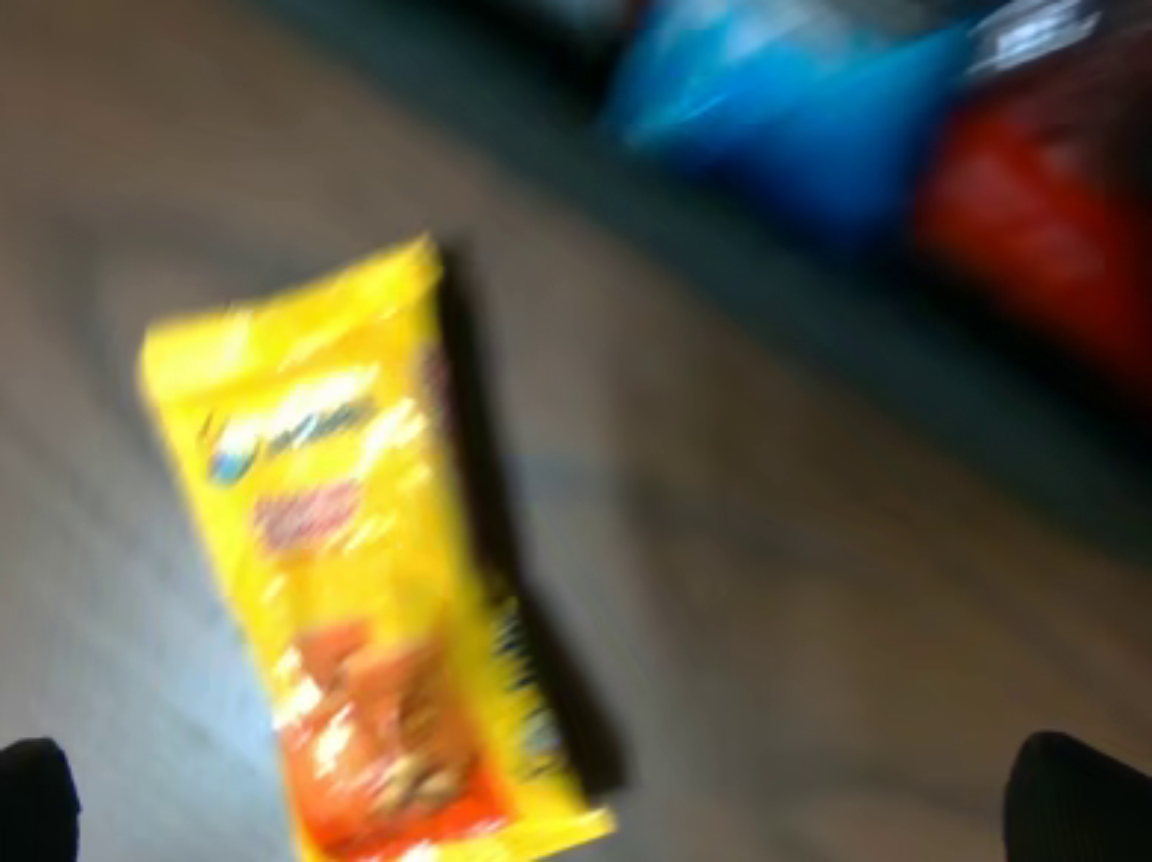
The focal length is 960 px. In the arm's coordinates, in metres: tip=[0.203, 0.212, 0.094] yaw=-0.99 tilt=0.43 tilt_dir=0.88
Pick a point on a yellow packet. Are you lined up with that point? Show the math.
Yellow packet: at (290, 379)
Going straight down, the gripper lands at: (600, 622)
Error right in the picture ≈ -0.060 m
Error up in the picture ≈ 0.050 m
Picture right, in the arm's axes = (cos(yaw), sin(yaw)) = (cos(-0.99), sin(-0.99)) = (0.549, -0.836)
Picture up, in the arm's axes = (-sin(yaw), cos(yaw)) = (0.836, 0.549)
Move = error right × picture right + error up × picture up = -0.060 × (0.549, -0.836) + 0.050 × (0.836, 0.549) = (0.009, 0.078) m
Target = tip + move = (0.203, 0.212) + (0.009, 0.078) = (0.212, 0.290) m
Length of the move = √(0.009² + 0.078²) = 0.079 m
Lined up (within 0.02 m)? 0.079 ≥ 0.02, so no
